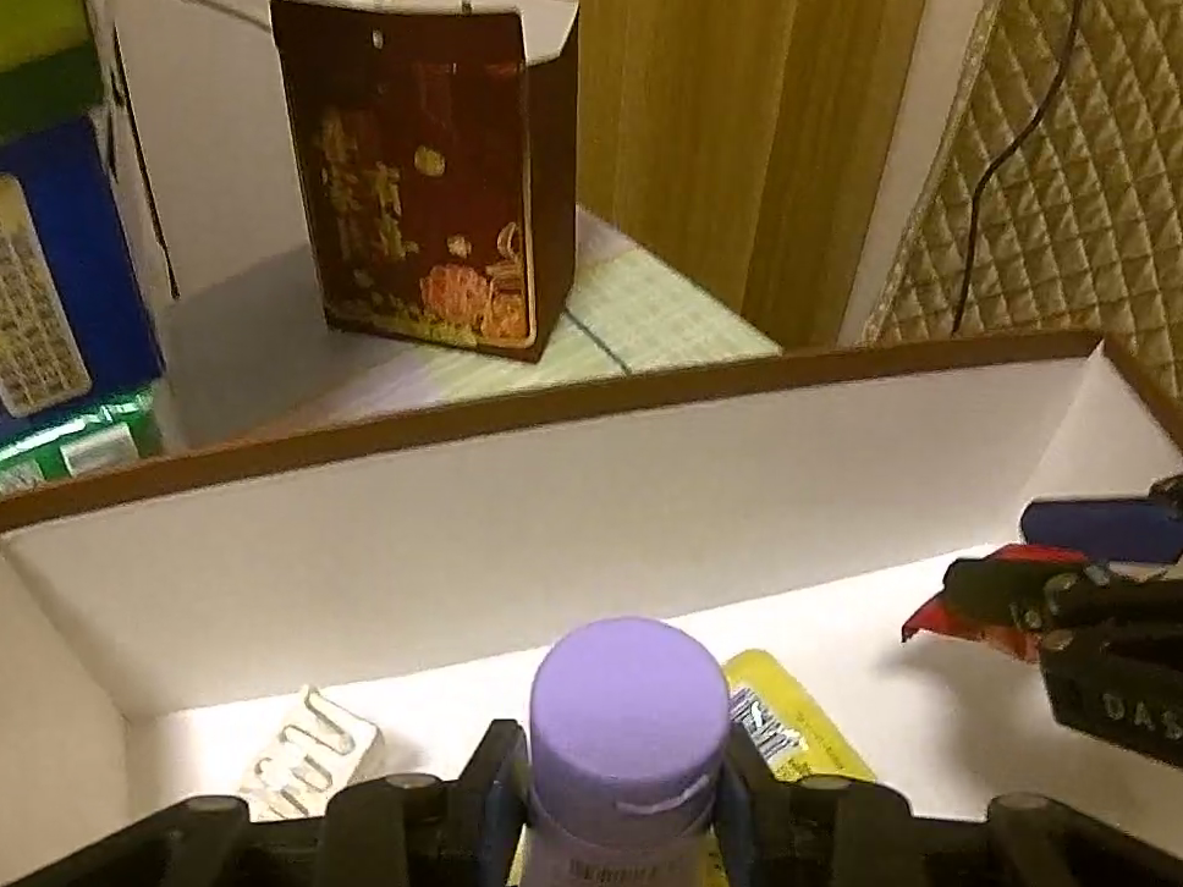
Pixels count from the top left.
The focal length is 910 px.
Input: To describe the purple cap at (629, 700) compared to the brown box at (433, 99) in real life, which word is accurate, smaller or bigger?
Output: Smaller.
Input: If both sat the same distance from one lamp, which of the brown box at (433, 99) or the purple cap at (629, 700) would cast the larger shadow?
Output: The brown box.
